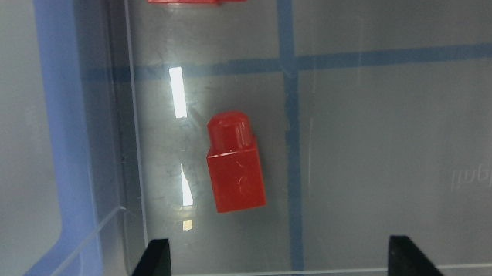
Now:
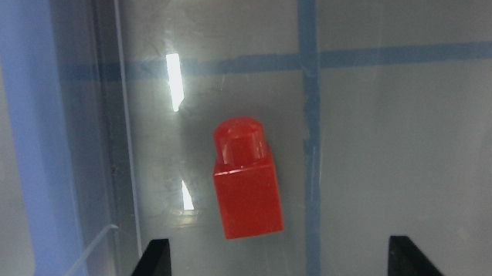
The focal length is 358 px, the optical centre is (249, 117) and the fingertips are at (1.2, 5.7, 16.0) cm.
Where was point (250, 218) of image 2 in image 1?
[237, 194]
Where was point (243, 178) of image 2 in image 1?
[231, 160]
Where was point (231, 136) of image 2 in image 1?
[221, 125]
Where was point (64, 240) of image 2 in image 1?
[83, 212]
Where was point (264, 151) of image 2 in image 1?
[249, 138]
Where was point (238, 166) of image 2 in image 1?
[227, 150]
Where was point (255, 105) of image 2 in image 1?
[243, 101]
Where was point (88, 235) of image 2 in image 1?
[101, 212]
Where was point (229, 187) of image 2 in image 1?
[220, 168]
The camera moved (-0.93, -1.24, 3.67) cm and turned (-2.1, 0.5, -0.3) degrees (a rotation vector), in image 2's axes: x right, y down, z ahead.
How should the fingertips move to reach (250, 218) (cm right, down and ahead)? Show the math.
In image 1: (237, 194)
Lens distortion: small
Without the rotation = (237, 194) rotated by (2.1, -0.5, 0.3) degrees = (234, 180)
Parallax in y = 180 - 218 = -38 px
Pixels from centre = 180 - 117 = 63 px
Depth = (focal length * move down - pixels from centre * move ahead) / parallax = (358 * (-1.24) - 63 * 3.67) / (-38) = (-443.92 - 231.21) / (-38) = -675.13 / (-38) = 17.8 cm
Right of the camera = (x - centre x) * depth / focal length = (250 - 249) * 17.8 / 358 = 0.0 cm
Down from the camera = (y - centre y) * depth / focal length = (218 - 117) * 17.8 / 358 = 5.0 cm
Offset = (right, down, depth) - fingertips = (0.0, 5.0, 17.8) - (1.2, 5.7, 16.0) = (-1.2, -0.7, 1.8) cm
If I closed now, would that point be between the fingertips? no
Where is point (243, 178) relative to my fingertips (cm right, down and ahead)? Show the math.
In image 1: (231, 160)
Lens distortion: small
Without the rotation = (231, 160) rotated by (2.1, -0.5, 0.3) degrees = (228, 147)
Parallax in y = 147 - 178 = -31 px
Pixels from centre = 147 - 117 = 30 px
Depth = (focal length * move down - pixels from centre * move ahead) / parallax = (358 * (-1.24) - 30 * 3.67) / (-31) = (-443.92 - 110.1) / (-31) = -554.02 / (-31) = 17.9 cm
Right of the camera = (x - centre x) * depth / focal length = (243 - 249) * 17.9 / 358 = -0.3 cm
Down from the camera = (y - centre y) * depth / focal length = (178 - 117) * 17.9 / 358 = 3.0 cm
Offset = (right, down, depth) - fingertips = (-0.3, 3.0, 17.9) - (1.2, 5.7, 16.0) = (-1.5, -2.7, 1.9) cm
If I closed now, would that point be between the fingertips? no
